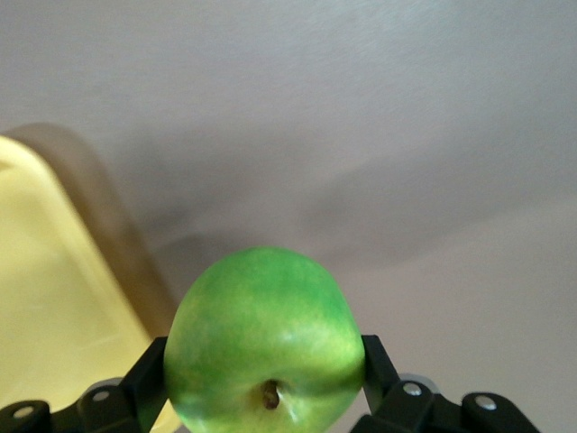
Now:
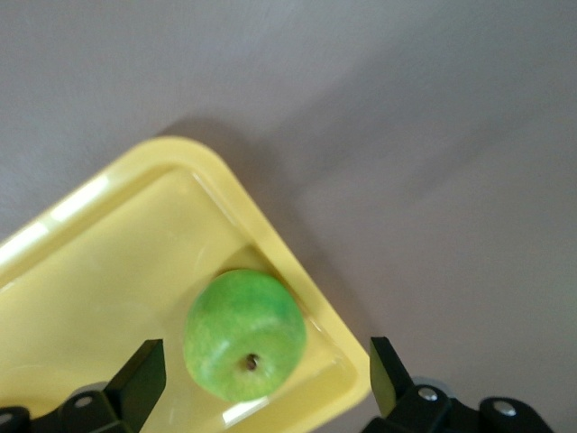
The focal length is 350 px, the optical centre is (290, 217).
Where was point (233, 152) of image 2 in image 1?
[80, 165]
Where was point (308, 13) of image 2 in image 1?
[169, 58]
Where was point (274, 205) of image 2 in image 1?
[115, 224]
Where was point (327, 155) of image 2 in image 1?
[173, 192]
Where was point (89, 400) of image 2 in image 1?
on the gripper
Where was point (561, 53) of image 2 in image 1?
[417, 158]
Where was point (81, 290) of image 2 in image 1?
out of view
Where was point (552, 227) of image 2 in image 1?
[398, 321]
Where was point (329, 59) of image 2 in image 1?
[185, 103]
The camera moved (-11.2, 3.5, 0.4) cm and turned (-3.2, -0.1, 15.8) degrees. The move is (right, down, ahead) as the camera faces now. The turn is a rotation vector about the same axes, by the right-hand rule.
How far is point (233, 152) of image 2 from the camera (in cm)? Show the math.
Match in image 1: (80, 165)
Lens distortion: small
Corrected for the turn = (80, 165) rotated by (3.2, 0.1, -15.8) degrees = (71, 205)
Parallax in x = 71 − 233 = -162 px
Pixels from centre = 71 − 290 = -219 px
Depth = (focal length × move right − pixels from centre × move ahead) / parallax = (350 × (-11.2) − (-219) × 0.4) / (-162) = (-3920 − (-87.6)) / (-162) = -3832.4 / (-162) = 23.7 cm
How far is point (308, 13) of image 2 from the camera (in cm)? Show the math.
Match in image 1: (169, 58)
Lens distortion: small
Corrected for the turn = (169, 58) rotated by (3.2, 0.1, -15.8) degrees = (124, 74)
Parallax in x = 124 − 308 = -184 px
Pixels from centre = 124 − 290 = -166 px
Depth = (focal length × move right − pixels from centre × move ahead) / parallax = (350 × (-11.2) − (-166) × 0.4) / (-184) = (-3920 − (-66.4)) / (-184) = -3853.6 / (-184) = 20.9 cm
